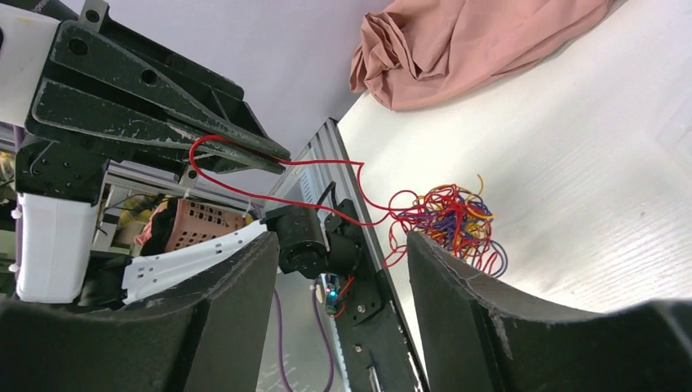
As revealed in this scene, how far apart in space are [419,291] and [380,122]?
0.492m

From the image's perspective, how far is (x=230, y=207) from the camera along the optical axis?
82.5cm

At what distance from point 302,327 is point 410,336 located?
231 mm

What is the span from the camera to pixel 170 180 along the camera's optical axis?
0.740 metres

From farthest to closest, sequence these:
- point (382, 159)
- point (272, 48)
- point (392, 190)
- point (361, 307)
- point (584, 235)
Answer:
point (272, 48), point (382, 159), point (392, 190), point (361, 307), point (584, 235)

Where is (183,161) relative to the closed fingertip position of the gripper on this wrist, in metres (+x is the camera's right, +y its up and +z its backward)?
(-0.098, 0.039, -0.069)

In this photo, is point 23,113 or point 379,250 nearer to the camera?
point 23,113

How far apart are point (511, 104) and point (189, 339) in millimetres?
434

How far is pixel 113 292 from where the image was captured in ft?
1.418

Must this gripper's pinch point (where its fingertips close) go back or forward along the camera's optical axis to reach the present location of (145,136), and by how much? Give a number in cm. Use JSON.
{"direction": "forward", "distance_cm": 3.3}

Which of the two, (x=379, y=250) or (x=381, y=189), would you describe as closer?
(x=379, y=250)

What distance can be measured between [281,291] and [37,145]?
0.489m

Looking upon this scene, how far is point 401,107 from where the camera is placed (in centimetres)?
53.6

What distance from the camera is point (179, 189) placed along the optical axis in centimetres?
75.1

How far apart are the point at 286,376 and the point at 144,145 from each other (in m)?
0.523

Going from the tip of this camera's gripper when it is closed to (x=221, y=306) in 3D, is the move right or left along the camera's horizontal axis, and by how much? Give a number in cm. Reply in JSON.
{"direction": "left", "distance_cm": 2.7}

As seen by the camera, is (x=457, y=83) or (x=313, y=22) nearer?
(x=457, y=83)

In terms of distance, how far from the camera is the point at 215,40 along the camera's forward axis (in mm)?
570

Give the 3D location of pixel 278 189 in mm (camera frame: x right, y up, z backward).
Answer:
(-152, 19, -822)

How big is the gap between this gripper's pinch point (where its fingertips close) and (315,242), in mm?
298

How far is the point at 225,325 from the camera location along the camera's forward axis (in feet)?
0.279

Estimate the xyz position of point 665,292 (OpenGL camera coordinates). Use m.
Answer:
(0.244, -0.073, -0.266)

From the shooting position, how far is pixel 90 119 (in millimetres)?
176

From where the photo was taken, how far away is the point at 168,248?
0.821 metres

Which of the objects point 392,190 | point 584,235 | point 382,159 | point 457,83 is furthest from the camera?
point 382,159

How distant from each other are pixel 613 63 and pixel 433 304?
365 mm

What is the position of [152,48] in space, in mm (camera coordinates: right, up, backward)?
(-114, 88, -208)
